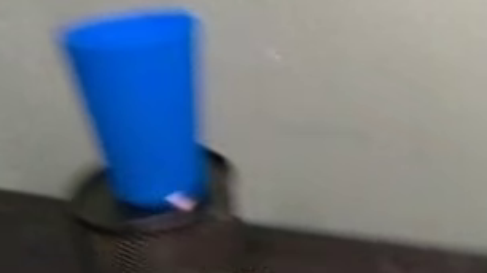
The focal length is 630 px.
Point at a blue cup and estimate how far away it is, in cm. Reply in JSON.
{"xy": [132, 59], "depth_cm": 26.0}
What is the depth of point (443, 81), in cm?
63.7
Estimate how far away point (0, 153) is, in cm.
96.7
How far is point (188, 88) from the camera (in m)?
0.282
